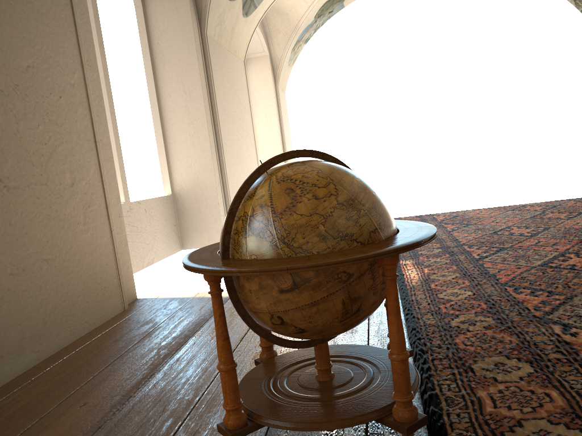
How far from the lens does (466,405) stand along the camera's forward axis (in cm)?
261

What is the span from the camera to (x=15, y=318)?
4.06m

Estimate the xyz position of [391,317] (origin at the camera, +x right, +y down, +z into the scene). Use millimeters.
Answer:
(432, 384, 2156)

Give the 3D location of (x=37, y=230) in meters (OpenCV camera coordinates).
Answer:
(-2.23, 0.02, 4.43)

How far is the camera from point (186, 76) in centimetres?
966

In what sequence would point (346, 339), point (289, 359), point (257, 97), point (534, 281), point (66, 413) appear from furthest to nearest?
point (257, 97) → point (534, 281) → point (346, 339) → point (66, 413) → point (289, 359)

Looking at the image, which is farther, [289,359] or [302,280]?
[289,359]

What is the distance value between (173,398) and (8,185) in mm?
2315

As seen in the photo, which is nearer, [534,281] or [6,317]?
[6,317]

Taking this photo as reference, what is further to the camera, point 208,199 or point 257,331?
point 208,199

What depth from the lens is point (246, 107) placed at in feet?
41.7

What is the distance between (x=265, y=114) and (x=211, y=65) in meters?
7.40

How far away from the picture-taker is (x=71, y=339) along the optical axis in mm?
4743

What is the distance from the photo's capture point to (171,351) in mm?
4130

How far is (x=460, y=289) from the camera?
4.75 metres

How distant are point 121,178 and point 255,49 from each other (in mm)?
10416

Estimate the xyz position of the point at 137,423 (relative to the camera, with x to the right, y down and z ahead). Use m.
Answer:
(-0.90, 1.14, 2.94)

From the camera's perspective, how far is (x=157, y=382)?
3504mm

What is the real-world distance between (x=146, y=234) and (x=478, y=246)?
537 cm

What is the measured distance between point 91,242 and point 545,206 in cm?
810

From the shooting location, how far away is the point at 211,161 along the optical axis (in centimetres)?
982

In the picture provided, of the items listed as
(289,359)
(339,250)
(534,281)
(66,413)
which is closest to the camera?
(339,250)

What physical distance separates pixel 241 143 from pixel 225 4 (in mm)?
2979
